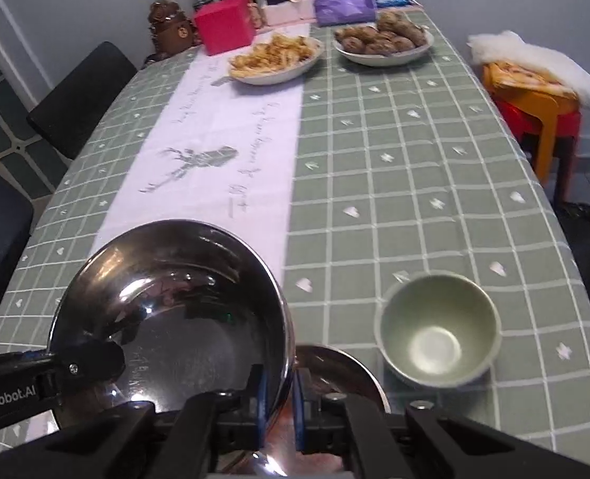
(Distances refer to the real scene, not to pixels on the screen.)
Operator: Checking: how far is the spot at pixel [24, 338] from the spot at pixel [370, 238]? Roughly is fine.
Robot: 0.48m
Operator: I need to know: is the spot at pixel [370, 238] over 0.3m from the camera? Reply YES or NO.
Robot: YES
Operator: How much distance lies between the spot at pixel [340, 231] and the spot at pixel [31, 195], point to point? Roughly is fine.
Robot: 2.09m
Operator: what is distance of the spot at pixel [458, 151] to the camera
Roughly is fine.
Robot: 0.48m
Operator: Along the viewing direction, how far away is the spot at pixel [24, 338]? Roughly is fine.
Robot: 0.45m
